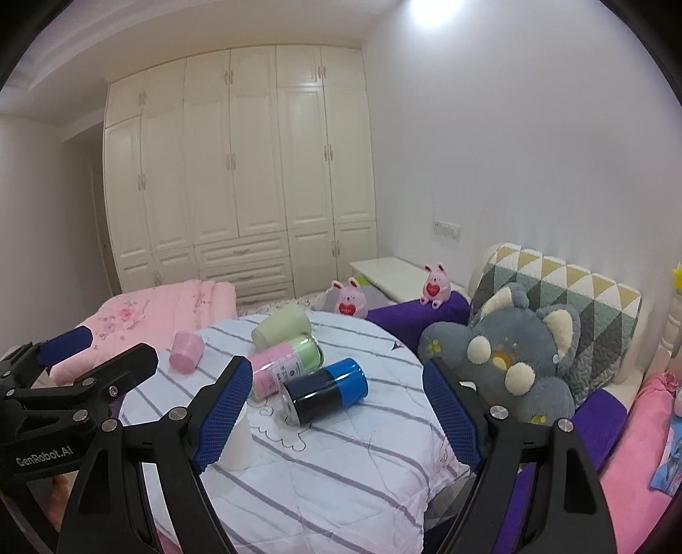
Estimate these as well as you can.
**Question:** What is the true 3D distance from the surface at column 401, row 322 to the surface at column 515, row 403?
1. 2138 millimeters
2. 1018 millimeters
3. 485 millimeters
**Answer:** 3

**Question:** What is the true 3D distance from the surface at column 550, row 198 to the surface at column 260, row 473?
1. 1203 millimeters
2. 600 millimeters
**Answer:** 1

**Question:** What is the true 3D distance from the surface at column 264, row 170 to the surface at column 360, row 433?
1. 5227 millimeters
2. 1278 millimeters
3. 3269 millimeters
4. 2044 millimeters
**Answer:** 4

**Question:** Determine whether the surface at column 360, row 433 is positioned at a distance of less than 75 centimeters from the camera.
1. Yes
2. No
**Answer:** 1

